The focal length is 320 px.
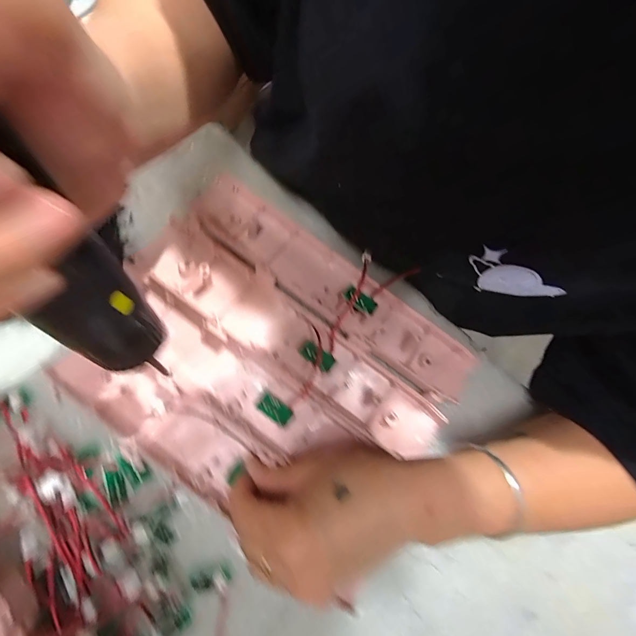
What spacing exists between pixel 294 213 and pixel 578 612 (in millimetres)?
407

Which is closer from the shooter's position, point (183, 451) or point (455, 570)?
point (183, 451)

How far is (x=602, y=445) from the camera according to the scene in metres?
0.221

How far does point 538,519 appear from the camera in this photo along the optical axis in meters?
0.206

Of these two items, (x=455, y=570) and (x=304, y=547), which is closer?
(x=304, y=547)

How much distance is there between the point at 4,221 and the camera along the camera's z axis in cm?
6.6

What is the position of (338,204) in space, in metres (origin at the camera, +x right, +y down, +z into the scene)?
(0.020, -0.114, 0.322)

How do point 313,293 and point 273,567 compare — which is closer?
point 273,567

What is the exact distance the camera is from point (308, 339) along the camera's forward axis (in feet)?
0.861

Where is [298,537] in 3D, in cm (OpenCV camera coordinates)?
(-1.0, 10.8, 15.7)

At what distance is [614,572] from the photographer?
0.884ft

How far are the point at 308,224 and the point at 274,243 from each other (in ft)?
0.121

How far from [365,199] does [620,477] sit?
0.288 metres

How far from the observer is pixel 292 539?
157 mm

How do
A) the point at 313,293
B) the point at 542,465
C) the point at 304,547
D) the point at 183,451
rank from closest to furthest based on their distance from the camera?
the point at 304,547
the point at 542,465
the point at 183,451
the point at 313,293

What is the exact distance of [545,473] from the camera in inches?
8.29

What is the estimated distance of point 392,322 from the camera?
0.926ft

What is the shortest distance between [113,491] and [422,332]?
0.270 meters

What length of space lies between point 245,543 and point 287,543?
0.045 m

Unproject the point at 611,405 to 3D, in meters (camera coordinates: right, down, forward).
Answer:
(0.203, 0.060, 0.229)

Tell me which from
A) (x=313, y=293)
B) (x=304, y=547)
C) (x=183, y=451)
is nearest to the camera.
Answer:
(x=304, y=547)

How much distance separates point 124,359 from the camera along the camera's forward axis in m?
0.144

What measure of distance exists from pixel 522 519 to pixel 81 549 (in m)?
0.284
